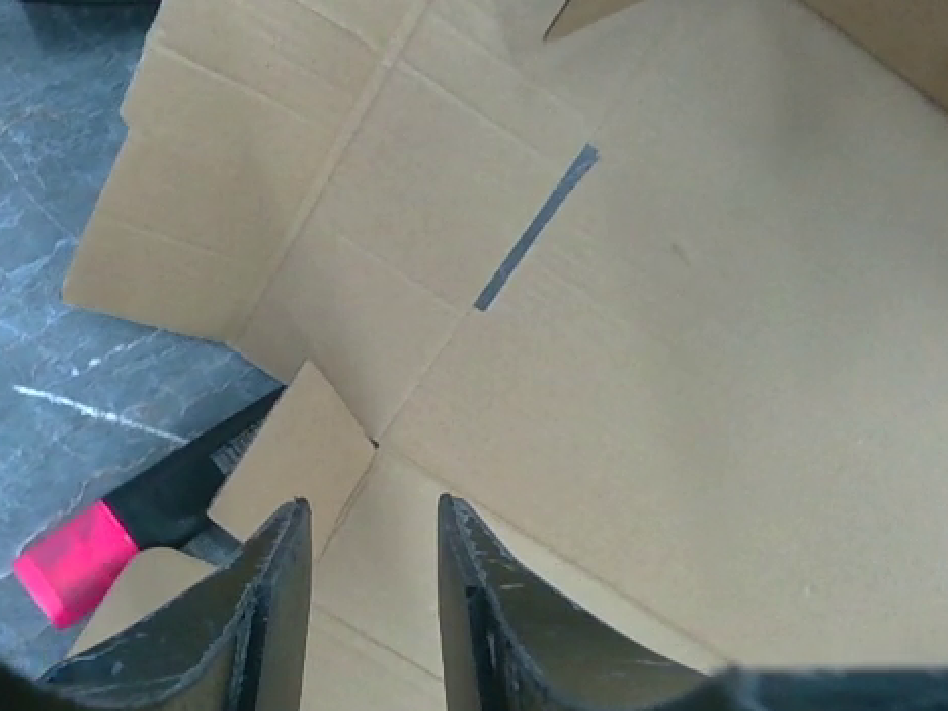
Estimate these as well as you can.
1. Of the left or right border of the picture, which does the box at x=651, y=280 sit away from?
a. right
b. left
b
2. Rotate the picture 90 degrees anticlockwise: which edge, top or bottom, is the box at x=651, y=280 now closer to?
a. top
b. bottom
a
